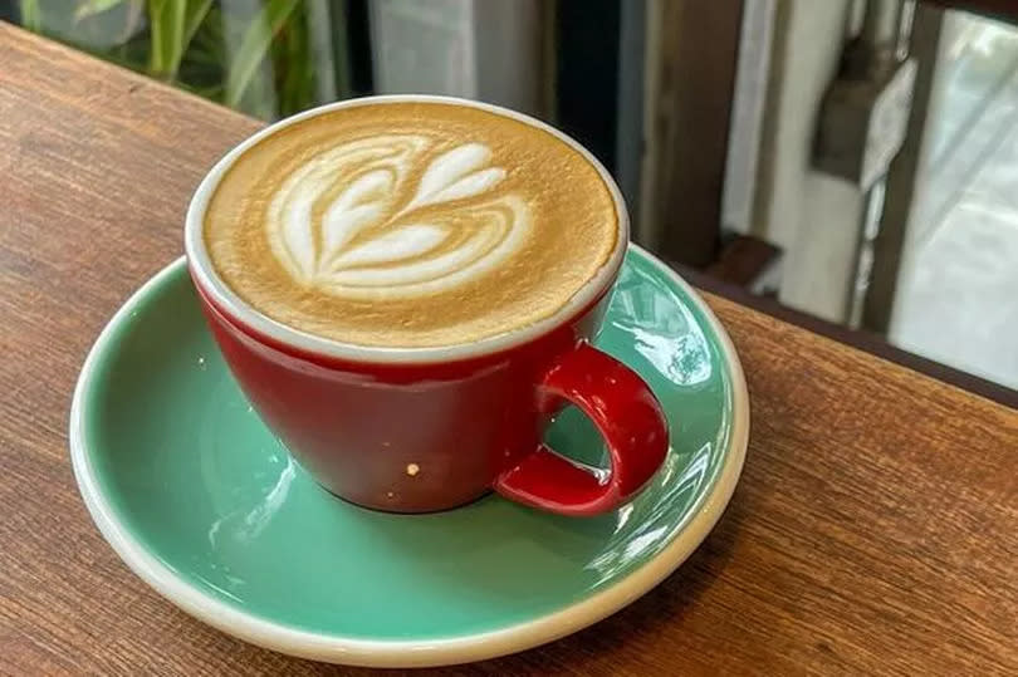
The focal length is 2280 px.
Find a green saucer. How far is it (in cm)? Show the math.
Location: (367, 559)
Endpoints: (86, 499), (729, 494)
Size in pixels = sqrt((729 - 86)**2 + (499 - 494)**2) = 643 px
Real size ~ 14.7 cm
Distance from the camera = focal length * real size / size in pixels = 2280 * 14.7 / 643 = 52.1 cm
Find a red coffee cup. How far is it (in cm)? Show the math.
Location: (441, 389)
Endpoints: (211, 329), (667, 446)
Size in pixels = sqrt((667 - 211)**2 + (446 - 329)**2) = 471 px
Real size ~ 10.2 cm
Distance from the camera = focal length * real size / size in pixels = 2280 * 10.2 / 471 = 49.4 cm
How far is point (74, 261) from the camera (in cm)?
61.3
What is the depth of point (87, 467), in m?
0.524
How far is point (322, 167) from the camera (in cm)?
53.3
